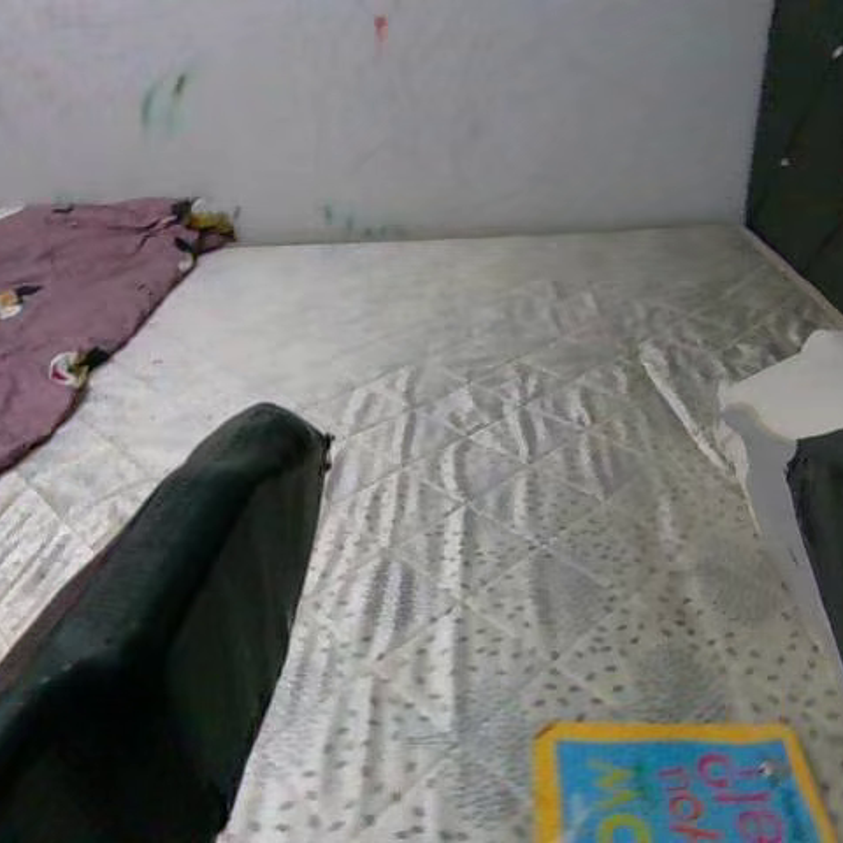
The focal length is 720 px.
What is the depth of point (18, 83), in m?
1.338
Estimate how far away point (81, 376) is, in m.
0.995
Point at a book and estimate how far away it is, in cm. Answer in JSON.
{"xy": [677, 787], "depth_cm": 48.1}
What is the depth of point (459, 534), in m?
0.706
